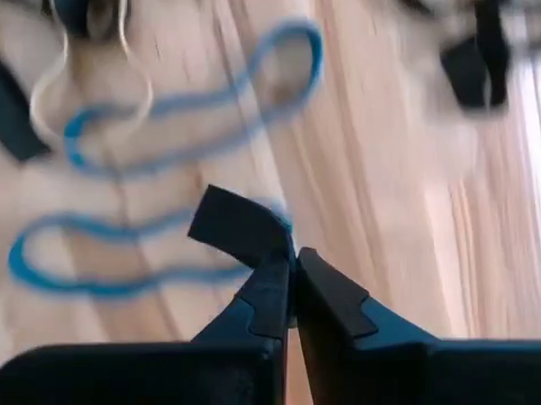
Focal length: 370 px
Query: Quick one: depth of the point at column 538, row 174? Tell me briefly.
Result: Roughly 25.0 cm.
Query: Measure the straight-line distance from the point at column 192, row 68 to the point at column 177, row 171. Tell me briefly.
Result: ~5.9 cm
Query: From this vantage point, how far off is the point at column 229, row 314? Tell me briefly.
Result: 6.6 cm from the camera.
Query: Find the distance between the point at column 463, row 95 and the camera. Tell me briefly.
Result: Somewhere near 22.7 cm.
